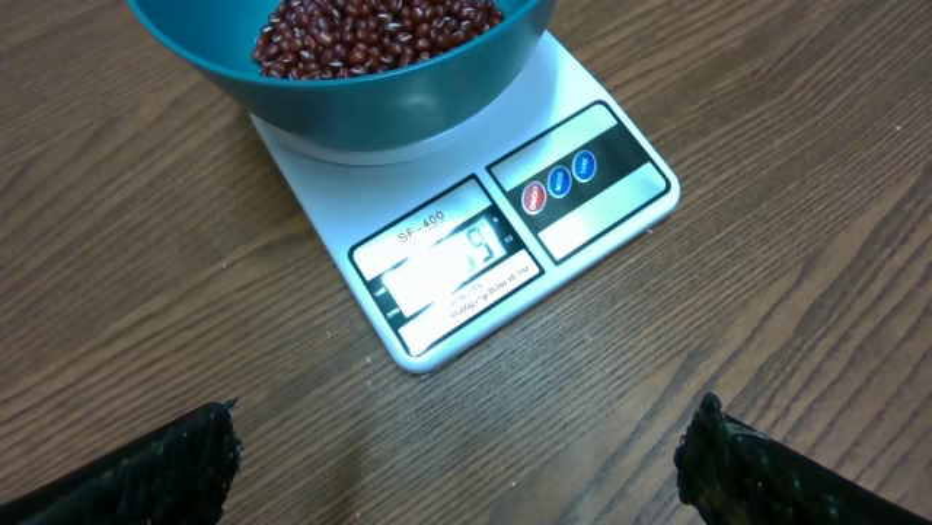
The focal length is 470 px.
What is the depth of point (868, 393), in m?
0.19
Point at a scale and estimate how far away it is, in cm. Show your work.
Position in the image: (468, 218)
Edges: (329, 252), (600, 84)
Size in pixels = √((600 - 329)² + (252 - 84)²) = 319 px
Physical size ≈ 15.1 cm
Distance = focal length · physical size / size in pixels = 470 · 15.1 / 319 = 22.2 cm
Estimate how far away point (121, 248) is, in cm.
23.6
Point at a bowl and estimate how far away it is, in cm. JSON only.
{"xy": [386, 110], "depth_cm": 14.9}
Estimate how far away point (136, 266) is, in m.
0.23
